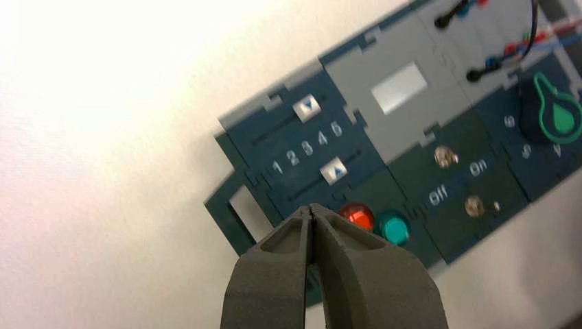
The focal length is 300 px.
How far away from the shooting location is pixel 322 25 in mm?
337

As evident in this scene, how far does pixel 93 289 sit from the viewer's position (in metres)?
0.312

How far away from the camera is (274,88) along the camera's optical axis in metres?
0.248

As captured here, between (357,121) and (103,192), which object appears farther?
(103,192)

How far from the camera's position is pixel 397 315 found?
0.069m

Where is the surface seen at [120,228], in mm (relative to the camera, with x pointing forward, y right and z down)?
(315, -181, 67)

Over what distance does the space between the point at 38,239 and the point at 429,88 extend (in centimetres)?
41.4

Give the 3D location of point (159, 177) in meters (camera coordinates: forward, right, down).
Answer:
(0.320, -0.141, 0.012)

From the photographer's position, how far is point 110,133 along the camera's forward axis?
12.33 inches

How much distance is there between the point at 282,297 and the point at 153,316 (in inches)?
12.50

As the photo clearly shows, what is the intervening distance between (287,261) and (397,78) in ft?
0.746

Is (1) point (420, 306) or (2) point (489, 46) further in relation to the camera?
(2) point (489, 46)

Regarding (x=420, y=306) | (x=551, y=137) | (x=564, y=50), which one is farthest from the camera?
(x=564, y=50)

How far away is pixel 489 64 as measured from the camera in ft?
0.879

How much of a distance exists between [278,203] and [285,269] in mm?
170

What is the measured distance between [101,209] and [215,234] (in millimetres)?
121

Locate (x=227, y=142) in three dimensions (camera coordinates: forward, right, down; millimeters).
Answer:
(243, -51, -19)

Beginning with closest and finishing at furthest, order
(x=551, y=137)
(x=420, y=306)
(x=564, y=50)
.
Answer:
(x=420, y=306)
(x=551, y=137)
(x=564, y=50)

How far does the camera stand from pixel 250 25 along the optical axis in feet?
1.075

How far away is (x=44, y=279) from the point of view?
306mm

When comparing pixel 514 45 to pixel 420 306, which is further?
pixel 514 45

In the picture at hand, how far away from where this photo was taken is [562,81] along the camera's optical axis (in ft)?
0.910

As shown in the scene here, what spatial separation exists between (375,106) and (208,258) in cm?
23.4
